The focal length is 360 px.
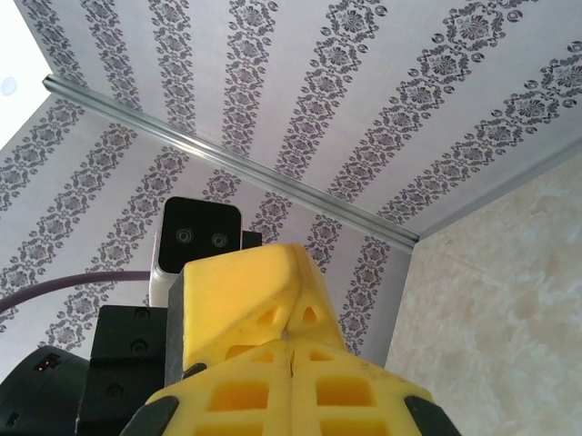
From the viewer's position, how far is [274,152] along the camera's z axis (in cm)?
79.6

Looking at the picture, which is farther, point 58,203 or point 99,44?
point 58,203

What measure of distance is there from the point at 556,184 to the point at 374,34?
0.32 meters

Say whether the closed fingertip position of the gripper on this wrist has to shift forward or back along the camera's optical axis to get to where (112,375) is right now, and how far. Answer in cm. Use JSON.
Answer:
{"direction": "forward", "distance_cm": 4.0}

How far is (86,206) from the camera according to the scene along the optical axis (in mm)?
770

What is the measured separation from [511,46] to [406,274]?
55.6cm

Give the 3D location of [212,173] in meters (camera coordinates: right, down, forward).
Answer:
(-0.189, -0.117, 0.860)

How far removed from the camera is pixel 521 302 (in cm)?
44.8

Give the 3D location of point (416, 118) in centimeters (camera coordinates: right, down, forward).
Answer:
(20.0, -16.5, 56.8)

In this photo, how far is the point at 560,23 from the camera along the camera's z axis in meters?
0.38

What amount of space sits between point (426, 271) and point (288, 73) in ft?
1.53

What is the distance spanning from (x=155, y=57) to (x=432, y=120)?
0.51m

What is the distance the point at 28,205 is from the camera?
74.4cm

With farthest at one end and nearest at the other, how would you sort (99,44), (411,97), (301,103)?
1. (99,44)
2. (301,103)
3. (411,97)

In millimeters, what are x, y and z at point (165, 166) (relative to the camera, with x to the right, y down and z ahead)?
(-297, -130, 839)

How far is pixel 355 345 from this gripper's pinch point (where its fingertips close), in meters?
0.75

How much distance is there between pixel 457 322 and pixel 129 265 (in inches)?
25.05

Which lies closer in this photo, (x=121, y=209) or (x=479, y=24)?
(x=479, y=24)

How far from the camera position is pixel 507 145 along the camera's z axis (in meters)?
0.55

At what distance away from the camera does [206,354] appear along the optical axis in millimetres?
93

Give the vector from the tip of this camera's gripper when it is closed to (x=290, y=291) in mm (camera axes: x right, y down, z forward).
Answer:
(-1, -17, 1)

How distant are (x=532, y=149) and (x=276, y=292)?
0.59 metres

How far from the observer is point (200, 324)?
0.318ft

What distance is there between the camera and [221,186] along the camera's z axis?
0.85m

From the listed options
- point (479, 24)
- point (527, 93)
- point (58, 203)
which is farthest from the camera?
point (58, 203)

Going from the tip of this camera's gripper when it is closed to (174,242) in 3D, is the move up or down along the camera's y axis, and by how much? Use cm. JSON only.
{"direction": "up", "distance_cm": 2.5}

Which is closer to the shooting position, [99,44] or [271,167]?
[99,44]
